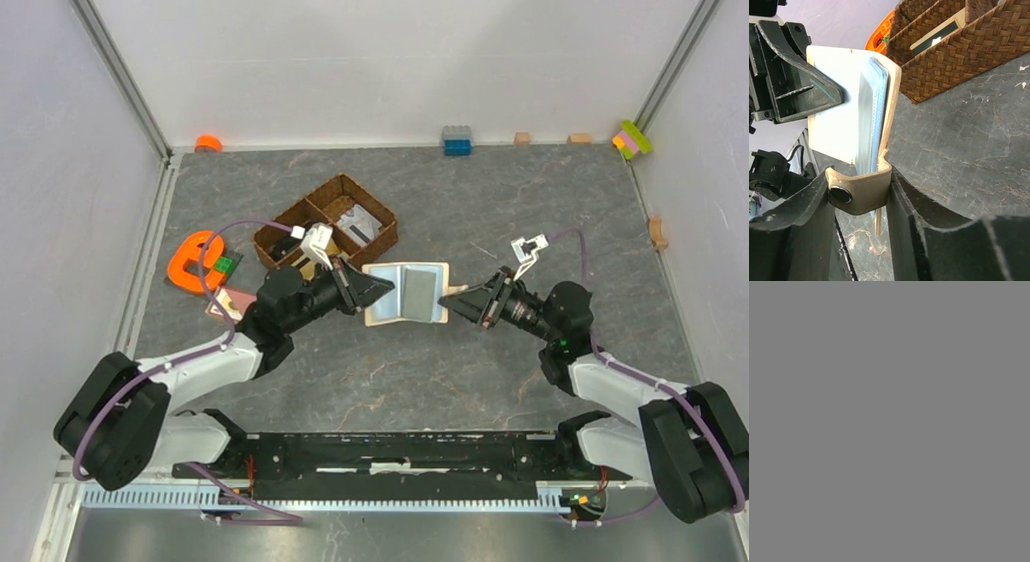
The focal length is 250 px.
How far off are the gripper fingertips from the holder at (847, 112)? 0.081 m
